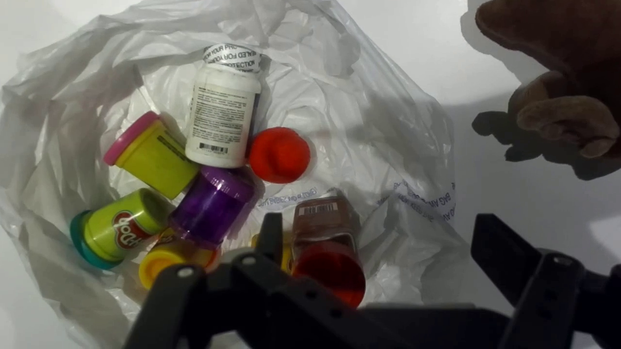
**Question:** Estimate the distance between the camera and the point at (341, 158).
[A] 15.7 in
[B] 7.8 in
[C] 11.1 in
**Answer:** [C] 11.1 in

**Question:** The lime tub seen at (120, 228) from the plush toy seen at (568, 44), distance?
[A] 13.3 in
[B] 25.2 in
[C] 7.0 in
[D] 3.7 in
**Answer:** [A] 13.3 in

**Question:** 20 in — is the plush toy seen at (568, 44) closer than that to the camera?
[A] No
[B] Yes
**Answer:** [B] Yes

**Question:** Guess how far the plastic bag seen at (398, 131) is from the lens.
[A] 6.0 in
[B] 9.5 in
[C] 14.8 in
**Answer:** [B] 9.5 in

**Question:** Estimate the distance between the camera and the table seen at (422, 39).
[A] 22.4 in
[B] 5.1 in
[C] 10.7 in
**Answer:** [C] 10.7 in

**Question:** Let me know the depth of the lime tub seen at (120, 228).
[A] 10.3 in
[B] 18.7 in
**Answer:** [A] 10.3 in

